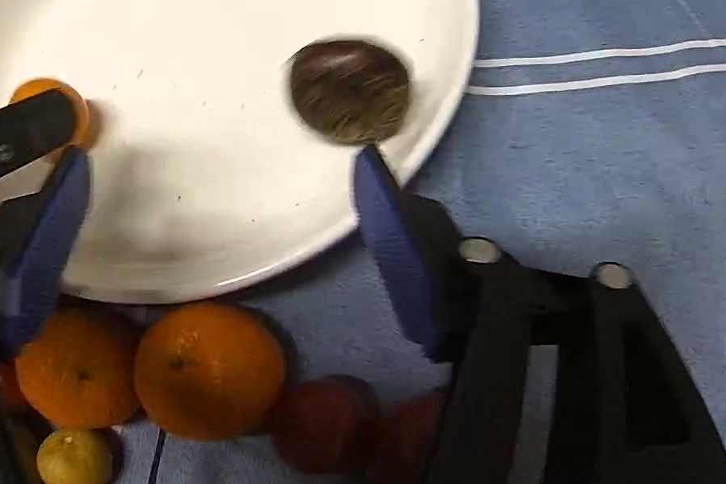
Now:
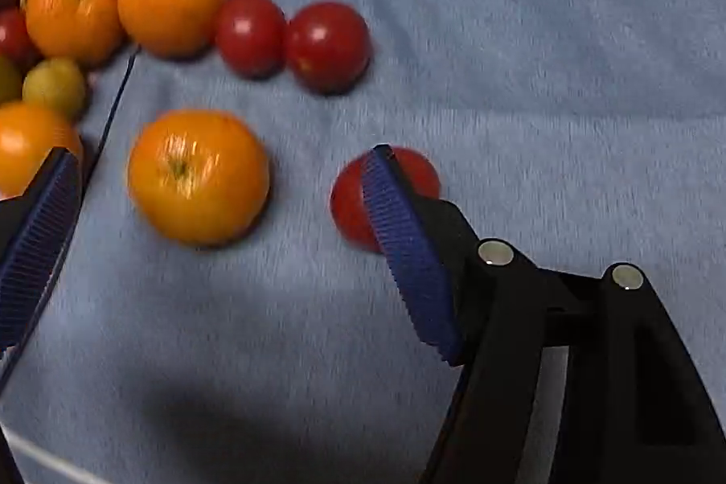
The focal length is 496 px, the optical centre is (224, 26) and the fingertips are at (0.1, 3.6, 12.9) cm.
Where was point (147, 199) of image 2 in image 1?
out of view
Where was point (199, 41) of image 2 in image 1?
[251, 430]
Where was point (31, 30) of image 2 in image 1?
[33, 399]
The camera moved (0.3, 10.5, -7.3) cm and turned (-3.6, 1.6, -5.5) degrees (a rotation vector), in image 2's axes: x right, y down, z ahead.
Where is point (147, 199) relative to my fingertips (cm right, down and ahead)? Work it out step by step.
Match in image 1: out of view, so can't triangulate
Depth: about 13.8 cm
Right of the camera: about -2.2 cm
Down from the camera: about 5.1 cm
From the fingertips = (right, down, depth) - fingertips = (-2.2, 5.1, 13.8) - (0.1, 3.6, 12.9) = (-2.3, 1.5, 0.9) cm
Would the fingertips close on that exact spot? maybe
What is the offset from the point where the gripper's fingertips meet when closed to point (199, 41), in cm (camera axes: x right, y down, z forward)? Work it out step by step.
Match in image 1: (251, 430)
Lens distortion: too large to triangulate
Depth: about 19.1 cm
Right of the camera = (x - centre x) * depth / focal length = (199 - 224) * 19.1 / 496 = -1.0 cm
Down from the camera = (y - centre y) * depth / focal length = (41 - 26) * 19.1 / 496 = 0.6 cm
From the fingertips = (right, down, depth) - fingertips = (-1.0, 0.6, 19.1) - (0.1, 3.6, 12.9) = (-1.1, -3.0, 6.2) cm
Would the fingertips close on that exact spot? no
